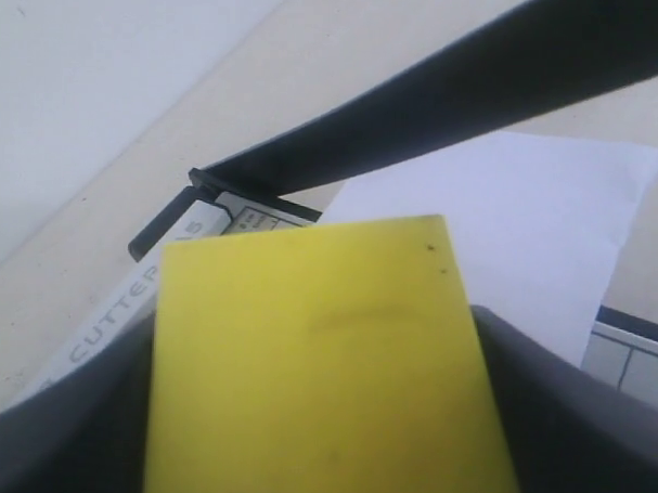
Determine whether the spot at (448,10) is positioned at a distance of less than 21 cm from the camera. (Y/N) Answer: N
How far does the spot at (639,297) lie from the point of view of this shot? Answer: 20.1 cm
How far is the spot at (652,296) from the spot at (448,10)? Answer: 23.3 cm
which is deeper the spot at (74,318) or the spot at (193,329) Answer: the spot at (74,318)
What's the distance from my viewpoint to the spot at (26,184)? Answer: 31.1 cm
